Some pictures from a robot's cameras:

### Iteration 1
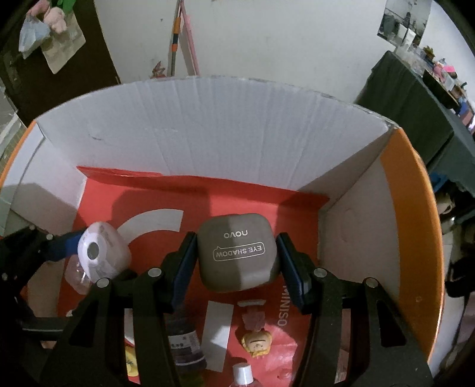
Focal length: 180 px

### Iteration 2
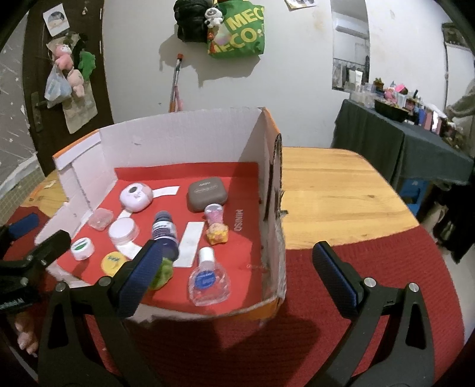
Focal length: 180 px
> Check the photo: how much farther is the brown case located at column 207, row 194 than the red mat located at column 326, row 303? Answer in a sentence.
From the viewpoint, the brown case located at column 207, row 194 is farther than the red mat located at column 326, row 303 by approximately 10 cm.
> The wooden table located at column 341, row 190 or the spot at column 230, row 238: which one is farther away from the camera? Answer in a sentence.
Of the wooden table located at column 341, row 190 and the spot at column 230, row 238, the more remote from the camera is the wooden table located at column 341, row 190.
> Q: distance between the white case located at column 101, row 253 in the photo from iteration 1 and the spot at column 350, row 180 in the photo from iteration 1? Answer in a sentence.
The actual distance between the white case located at column 101, row 253 in the photo from iteration 1 and the spot at column 350, row 180 in the photo from iteration 1 is close to 18 cm.
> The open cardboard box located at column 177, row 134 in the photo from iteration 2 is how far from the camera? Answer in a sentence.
The image puts the open cardboard box located at column 177, row 134 in the photo from iteration 2 at a depth of 25 cm.
